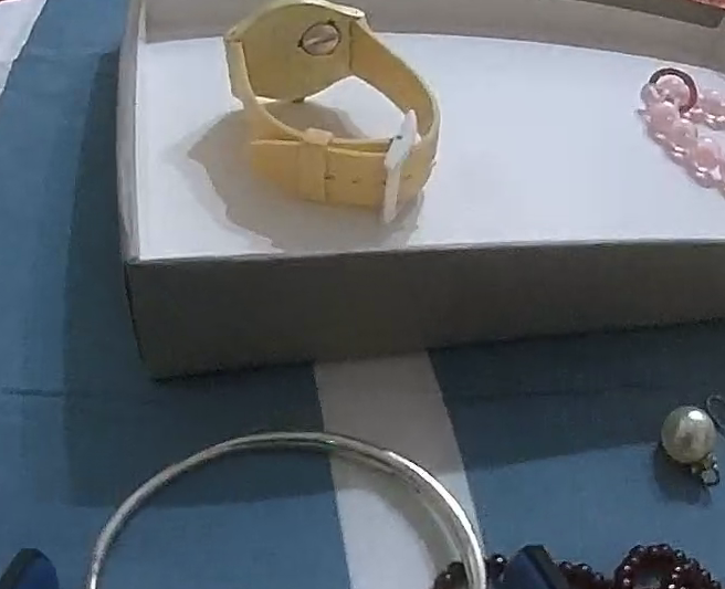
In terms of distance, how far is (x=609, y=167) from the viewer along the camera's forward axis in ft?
0.778

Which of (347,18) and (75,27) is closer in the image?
(347,18)

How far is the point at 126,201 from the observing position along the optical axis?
0.450ft

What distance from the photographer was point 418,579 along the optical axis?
12.1cm

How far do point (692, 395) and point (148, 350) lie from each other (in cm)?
13.7

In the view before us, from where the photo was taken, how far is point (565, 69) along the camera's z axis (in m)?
0.295

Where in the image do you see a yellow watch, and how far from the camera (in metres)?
[332,107], 0.239 metres

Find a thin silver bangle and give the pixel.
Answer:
(102,582)

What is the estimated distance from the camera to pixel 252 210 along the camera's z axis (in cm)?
19.0

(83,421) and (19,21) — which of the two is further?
(19,21)

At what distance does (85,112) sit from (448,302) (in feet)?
0.518

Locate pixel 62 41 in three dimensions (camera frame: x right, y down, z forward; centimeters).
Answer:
(-13.1, -11.9, 27.2)

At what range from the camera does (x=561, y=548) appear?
129 millimetres

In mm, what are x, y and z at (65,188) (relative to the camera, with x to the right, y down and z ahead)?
(-90, -35, 194)

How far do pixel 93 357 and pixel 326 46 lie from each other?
131 millimetres

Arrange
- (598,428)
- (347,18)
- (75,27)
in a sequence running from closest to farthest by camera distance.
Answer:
1. (598,428)
2. (347,18)
3. (75,27)

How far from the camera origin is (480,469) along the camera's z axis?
14.1 centimetres

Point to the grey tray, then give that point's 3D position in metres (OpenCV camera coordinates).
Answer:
(508, 312), at (0.034, 0.004, 0.156)

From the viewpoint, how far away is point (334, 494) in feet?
0.435

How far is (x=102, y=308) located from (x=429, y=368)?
0.081 metres
